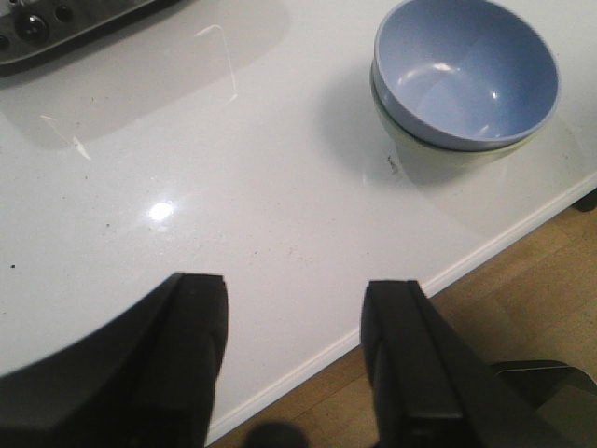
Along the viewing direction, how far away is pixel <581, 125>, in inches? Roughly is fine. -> 15 in
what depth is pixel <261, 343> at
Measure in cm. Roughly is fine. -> 32 cm
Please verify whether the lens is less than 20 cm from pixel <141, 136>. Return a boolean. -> False
